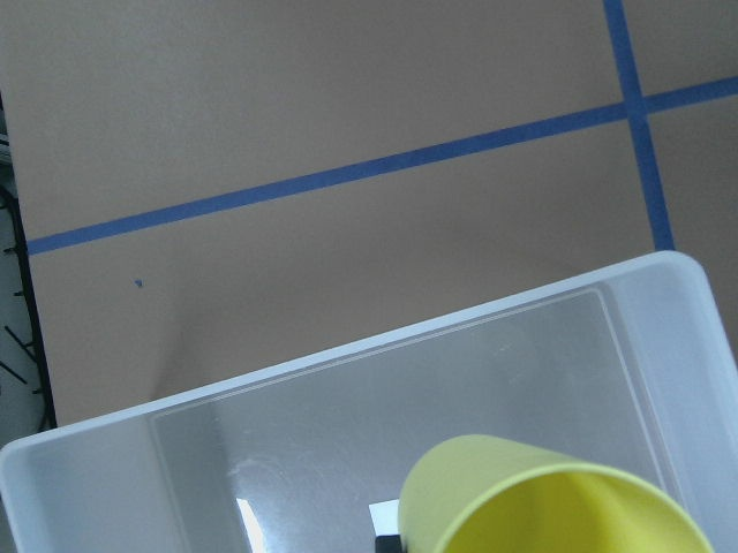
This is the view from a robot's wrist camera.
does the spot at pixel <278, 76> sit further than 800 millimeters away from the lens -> Nope
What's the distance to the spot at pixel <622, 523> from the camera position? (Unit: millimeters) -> 176 millimeters
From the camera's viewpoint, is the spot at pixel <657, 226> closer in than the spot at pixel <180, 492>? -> Yep
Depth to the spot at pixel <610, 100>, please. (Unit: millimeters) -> 297 millimeters
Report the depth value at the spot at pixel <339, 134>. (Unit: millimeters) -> 324 millimeters
